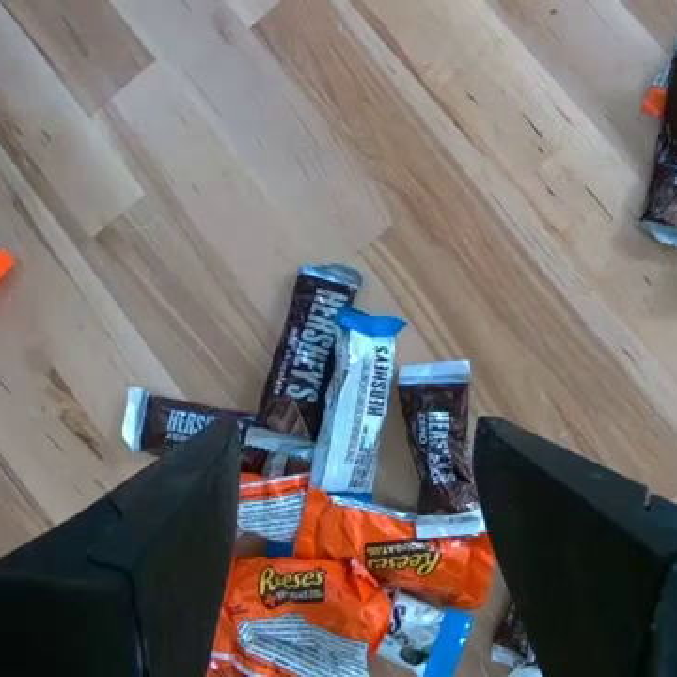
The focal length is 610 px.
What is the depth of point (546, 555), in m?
0.081
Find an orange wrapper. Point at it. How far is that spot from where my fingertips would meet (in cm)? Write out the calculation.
Where the fingertips would meet: pixel (367, 445), depth ≈ 10.9 cm
Orange wrapper: pixel (440, 566), depth ≈ 25.9 cm
Forward = object depth − fingertip depth = 25.9 − 10.9 = 15.0 cm
Right of the fingertips ≈ 4.6 cm
Down from the fingertips ≈ 7.7 cm
Total distance = √(forward² + right² + down²) = √(15.0² + 4.6² + 7.7²) = 17.5 cm
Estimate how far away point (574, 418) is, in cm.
26.8
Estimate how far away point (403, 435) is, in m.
0.275
